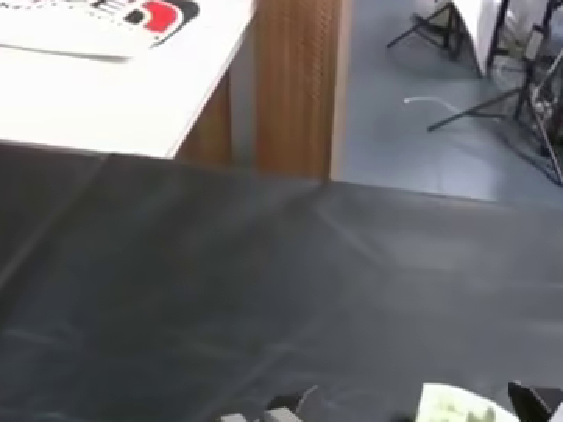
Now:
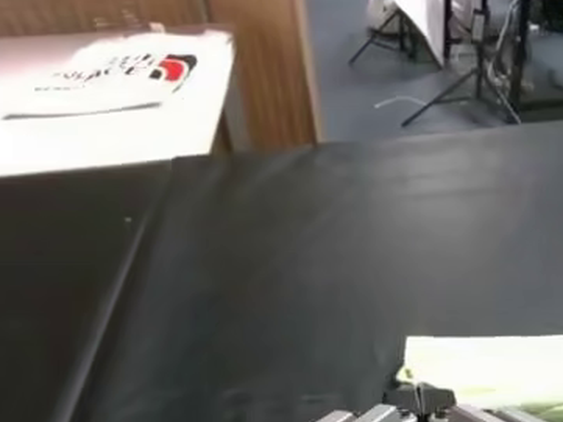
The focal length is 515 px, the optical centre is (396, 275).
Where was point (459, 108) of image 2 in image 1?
[492, 125]
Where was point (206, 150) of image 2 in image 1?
[167, 147]
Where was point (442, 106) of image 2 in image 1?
[475, 119]
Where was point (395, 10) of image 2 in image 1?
[447, 3]
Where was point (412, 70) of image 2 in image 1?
[451, 71]
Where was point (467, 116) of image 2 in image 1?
[498, 135]
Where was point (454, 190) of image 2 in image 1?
[520, 319]
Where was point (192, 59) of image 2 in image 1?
[192, 8]
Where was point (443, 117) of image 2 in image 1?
[474, 130]
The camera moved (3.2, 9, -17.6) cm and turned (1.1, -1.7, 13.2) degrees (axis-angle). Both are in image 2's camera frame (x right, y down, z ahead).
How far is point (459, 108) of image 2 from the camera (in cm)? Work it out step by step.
Match in image 1: (492, 125)
Lens distortion: small
Without the rotation = (492, 125) rotated by (-1.1, 1.7, -13.2) degrees = (471, 115)
Shift in x = 471 - 459 = 12 px
Pixels from centre = 471 - 396 = 75 px
Depth = (focal length * move right - pixels from centre * move ahead) / shift = (515 * 3.2 - 75 * (-17.6)) / 12 = (1648 - (-1320)) / 12 = 2968 / 12 = 247.3 cm
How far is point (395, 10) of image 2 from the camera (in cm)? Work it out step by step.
Match in image 1: (447, 3)
Lens distortion: small
Without the rotation = (447, 3) rotated by (-1.1, 1.7, -13.2) degrees = (400, 9)
Shift in x = 400 - 395 = 5 px, too small to triangulate
Depth by eye: about 321.7 cm
